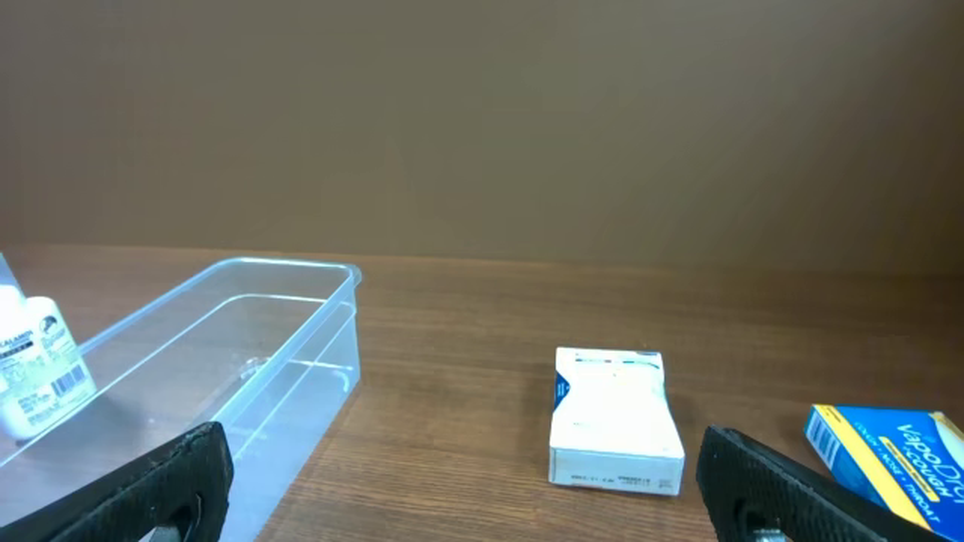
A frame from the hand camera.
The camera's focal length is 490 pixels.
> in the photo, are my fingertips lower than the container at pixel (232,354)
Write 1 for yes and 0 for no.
1
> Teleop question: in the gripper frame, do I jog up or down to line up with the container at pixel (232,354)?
down
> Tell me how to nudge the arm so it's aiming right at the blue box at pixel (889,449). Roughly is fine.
25 cm to the right; 15 cm down
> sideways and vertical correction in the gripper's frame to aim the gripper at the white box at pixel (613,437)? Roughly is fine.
8 cm to the right; 15 cm down
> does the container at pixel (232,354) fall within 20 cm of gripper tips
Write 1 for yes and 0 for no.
0
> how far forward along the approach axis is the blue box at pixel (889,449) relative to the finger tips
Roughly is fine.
15 cm
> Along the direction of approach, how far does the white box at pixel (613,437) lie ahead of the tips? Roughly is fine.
16 cm
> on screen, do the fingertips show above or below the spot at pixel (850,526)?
above
